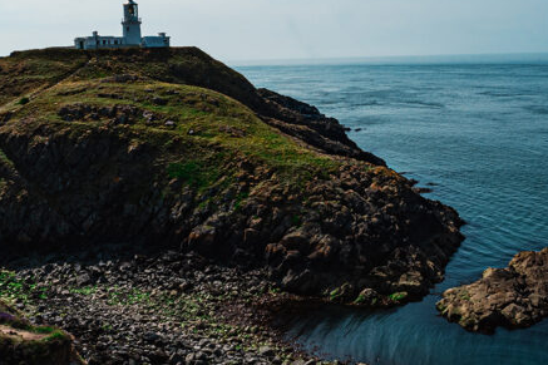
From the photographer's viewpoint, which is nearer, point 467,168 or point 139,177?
point 139,177

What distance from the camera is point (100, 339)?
107ft

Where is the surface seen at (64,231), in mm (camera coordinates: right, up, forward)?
(-20543, -4543, 49663)

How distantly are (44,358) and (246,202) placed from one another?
29.7 meters

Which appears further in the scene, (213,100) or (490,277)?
(213,100)

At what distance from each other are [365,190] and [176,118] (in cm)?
2500

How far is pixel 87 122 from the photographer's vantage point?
2331 inches

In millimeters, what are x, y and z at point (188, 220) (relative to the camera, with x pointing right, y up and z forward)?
(-8275, -3360, 48917)

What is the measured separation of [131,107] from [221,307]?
3363 centimetres

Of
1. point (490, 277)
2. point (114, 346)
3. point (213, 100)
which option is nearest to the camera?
point (114, 346)

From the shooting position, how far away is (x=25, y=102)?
224 ft

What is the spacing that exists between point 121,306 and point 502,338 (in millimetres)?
26220

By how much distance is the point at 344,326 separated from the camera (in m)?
36.8

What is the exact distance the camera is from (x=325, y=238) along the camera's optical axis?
4420cm

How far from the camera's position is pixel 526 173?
7363 cm

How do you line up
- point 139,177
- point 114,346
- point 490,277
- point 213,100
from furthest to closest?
point 213,100 → point 139,177 → point 490,277 → point 114,346

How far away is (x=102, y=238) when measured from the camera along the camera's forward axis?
164ft

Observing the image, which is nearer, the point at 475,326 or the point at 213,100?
the point at 475,326

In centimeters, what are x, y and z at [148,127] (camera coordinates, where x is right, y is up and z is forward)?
(-1489, 669, 5873)

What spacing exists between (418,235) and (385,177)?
7.01 metres

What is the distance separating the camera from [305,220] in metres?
46.0

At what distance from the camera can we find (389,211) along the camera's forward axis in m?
49.2

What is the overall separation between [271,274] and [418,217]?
16.9 m
